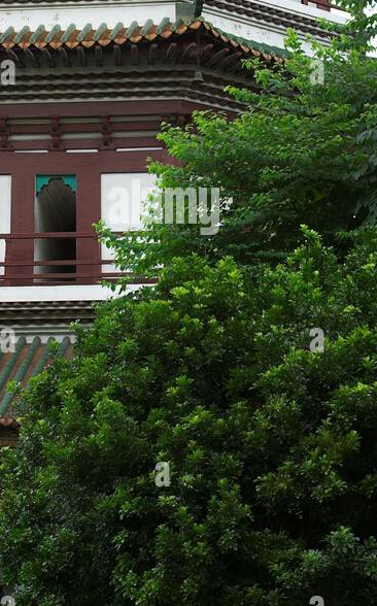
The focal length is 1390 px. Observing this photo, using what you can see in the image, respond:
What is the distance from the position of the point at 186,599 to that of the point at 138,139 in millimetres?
15407

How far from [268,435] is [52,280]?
14.6 m

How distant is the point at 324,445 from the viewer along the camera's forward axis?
7954mm

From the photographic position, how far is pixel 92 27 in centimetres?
2257

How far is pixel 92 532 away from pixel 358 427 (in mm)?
1953

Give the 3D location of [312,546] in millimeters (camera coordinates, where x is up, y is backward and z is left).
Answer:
(-1422, -8169, -724)

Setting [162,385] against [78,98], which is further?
[78,98]

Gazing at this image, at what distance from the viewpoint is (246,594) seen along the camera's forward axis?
7825mm

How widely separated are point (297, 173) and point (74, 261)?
851cm

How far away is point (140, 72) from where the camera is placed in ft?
73.4

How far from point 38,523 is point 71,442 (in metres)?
0.97

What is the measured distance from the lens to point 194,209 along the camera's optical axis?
1470cm

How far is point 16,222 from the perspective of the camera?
22.6 meters

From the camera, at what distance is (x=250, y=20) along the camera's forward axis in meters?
23.4

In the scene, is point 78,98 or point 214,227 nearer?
point 214,227

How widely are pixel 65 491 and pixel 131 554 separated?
86cm

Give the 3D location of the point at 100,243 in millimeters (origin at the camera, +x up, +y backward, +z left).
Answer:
(954, -22272, 1418)

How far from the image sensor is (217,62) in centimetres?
2231

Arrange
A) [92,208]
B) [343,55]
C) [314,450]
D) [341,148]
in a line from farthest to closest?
[92,208]
[343,55]
[341,148]
[314,450]

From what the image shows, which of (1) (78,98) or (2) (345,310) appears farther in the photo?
(1) (78,98)

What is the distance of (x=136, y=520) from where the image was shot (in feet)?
28.6

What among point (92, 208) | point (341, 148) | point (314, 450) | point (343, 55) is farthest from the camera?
point (92, 208)

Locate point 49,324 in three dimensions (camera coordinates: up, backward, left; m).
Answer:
(-0.33, -21.88, 2.19)
